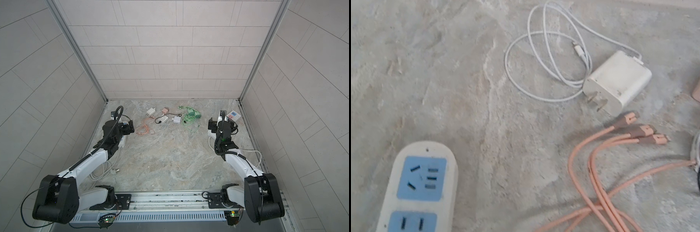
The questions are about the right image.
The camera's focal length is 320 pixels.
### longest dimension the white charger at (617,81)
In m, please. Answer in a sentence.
I'd guess 0.066 m.

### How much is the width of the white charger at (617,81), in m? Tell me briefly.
0.045 m or so.

